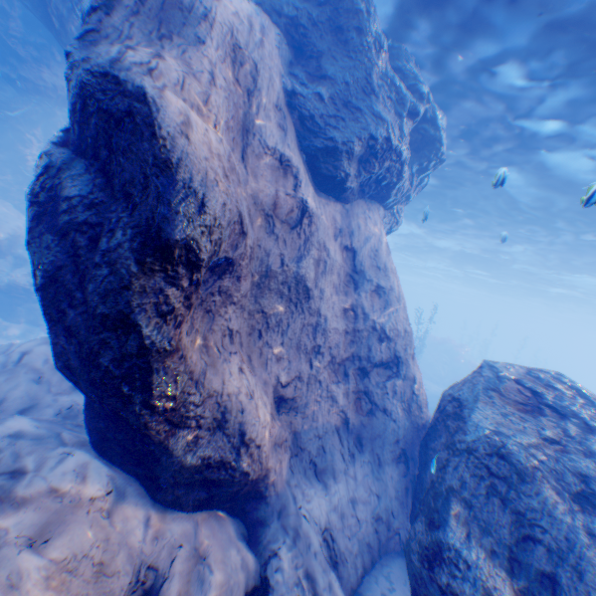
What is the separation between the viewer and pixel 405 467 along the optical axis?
23.1ft

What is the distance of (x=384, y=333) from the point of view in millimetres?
7705

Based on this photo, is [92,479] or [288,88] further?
[288,88]

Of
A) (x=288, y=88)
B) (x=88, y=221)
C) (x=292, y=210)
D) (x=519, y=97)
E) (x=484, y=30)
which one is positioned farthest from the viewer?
(x=519, y=97)

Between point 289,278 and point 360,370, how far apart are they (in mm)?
3005

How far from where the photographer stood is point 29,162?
1479cm

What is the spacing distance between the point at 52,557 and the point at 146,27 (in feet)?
19.6

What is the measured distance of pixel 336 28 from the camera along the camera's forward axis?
7.20 metres

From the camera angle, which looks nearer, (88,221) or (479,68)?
(88,221)

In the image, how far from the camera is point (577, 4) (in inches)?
243

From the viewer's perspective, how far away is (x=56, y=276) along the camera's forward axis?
378 cm

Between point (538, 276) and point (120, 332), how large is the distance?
35.5 m

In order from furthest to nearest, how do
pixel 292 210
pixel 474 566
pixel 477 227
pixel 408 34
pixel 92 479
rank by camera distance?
pixel 477 227
pixel 408 34
pixel 292 210
pixel 474 566
pixel 92 479

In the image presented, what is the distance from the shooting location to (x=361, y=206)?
28.9 ft

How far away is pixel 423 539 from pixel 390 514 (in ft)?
6.63

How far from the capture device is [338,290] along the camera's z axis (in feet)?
24.1

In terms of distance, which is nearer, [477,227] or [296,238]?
[296,238]

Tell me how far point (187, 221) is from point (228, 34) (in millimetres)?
3881

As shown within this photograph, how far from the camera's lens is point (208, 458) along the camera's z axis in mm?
3859

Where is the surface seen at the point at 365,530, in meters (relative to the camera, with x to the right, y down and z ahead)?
(1.26, 4.34, 5.94)

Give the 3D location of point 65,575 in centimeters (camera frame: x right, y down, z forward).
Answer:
(-202, 240, 280)

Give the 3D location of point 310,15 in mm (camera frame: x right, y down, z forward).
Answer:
(295, -6376, 7150)

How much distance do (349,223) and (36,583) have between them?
775cm
